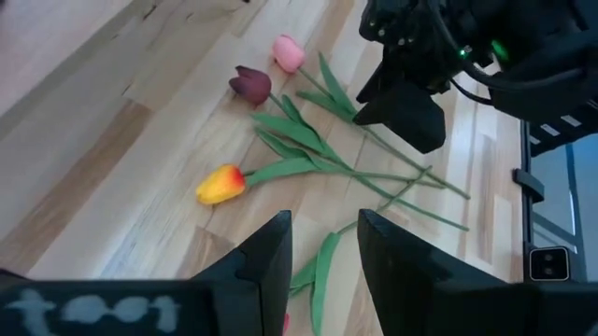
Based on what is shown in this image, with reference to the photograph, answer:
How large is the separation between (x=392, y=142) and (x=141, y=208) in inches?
12.35

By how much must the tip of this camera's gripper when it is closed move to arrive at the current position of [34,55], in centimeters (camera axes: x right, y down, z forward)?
(-13.8, -7.5, 3.4)

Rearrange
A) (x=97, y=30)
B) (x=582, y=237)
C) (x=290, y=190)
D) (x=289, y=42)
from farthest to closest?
1. (x=582, y=237)
2. (x=289, y=42)
3. (x=290, y=190)
4. (x=97, y=30)

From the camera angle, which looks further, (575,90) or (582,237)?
(582,237)

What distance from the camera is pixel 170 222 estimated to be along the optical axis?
0.910 feet

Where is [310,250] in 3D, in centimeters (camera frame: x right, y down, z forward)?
(1.0, 8.2, 31.4)

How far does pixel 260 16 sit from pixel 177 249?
1.071 feet

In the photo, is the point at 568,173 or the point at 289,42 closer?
the point at 289,42

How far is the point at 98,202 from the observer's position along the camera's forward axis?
26.3 centimetres

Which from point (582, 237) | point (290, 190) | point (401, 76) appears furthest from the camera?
point (582, 237)

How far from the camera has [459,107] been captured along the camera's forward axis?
1.627 ft

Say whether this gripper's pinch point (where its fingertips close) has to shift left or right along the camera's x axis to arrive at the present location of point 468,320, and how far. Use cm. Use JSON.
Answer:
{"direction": "right", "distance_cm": 1.7}

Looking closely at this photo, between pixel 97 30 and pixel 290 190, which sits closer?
pixel 97 30

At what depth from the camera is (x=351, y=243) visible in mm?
334

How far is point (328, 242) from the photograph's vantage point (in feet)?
1.020

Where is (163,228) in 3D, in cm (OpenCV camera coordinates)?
(-12.5, 5.2, 27.3)

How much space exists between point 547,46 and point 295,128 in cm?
23.0

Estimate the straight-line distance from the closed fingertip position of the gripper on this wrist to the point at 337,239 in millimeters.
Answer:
214

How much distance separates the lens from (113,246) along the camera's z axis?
0.254 m

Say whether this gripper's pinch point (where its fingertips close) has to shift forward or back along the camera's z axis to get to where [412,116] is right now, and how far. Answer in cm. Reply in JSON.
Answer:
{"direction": "forward", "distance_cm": 14.2}

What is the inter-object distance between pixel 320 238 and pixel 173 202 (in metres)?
0.153

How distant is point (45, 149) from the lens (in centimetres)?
26.3

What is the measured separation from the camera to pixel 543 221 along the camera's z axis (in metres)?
1.836

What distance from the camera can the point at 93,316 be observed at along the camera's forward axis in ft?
0.114

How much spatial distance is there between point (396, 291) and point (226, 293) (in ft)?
0.168

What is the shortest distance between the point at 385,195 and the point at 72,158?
0.330m

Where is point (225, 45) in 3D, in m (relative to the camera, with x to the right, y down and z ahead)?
(-0.094, -0.158, 0.378)
